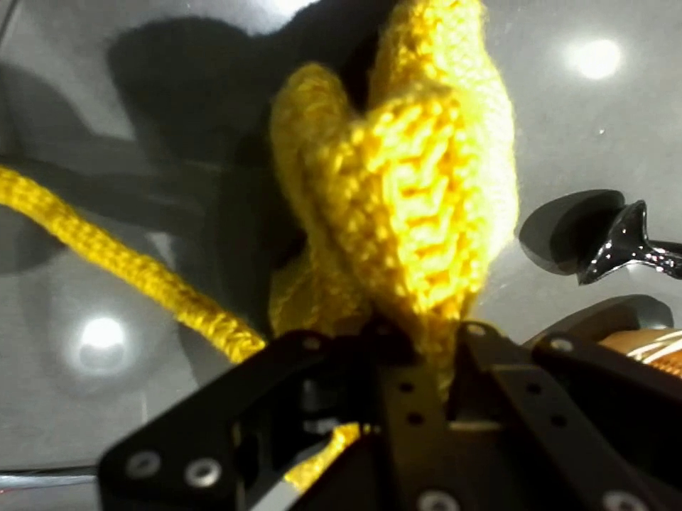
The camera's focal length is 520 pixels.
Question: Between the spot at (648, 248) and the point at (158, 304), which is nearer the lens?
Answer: point at (158, 304)

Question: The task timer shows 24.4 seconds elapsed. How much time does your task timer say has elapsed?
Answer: 24.4 seconds

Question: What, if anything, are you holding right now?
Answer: I am holding a yellow knitted or crocheted item.

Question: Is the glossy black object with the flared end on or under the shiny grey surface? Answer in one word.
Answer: On

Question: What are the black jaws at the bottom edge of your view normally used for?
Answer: gripping and holding objects

